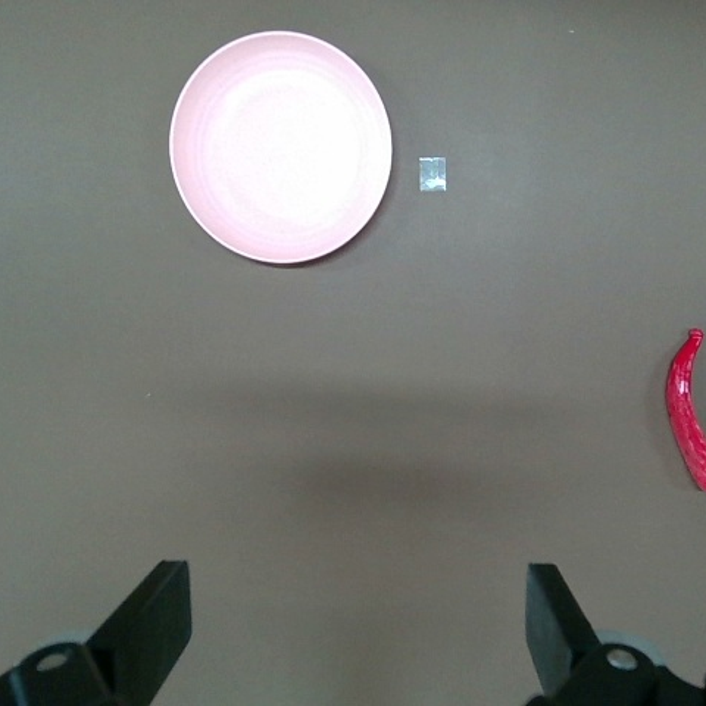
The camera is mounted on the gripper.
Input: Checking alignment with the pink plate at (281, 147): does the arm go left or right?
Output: left
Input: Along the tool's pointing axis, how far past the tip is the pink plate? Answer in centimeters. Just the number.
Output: 37.5
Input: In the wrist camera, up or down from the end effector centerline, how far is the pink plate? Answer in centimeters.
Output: up 22.3
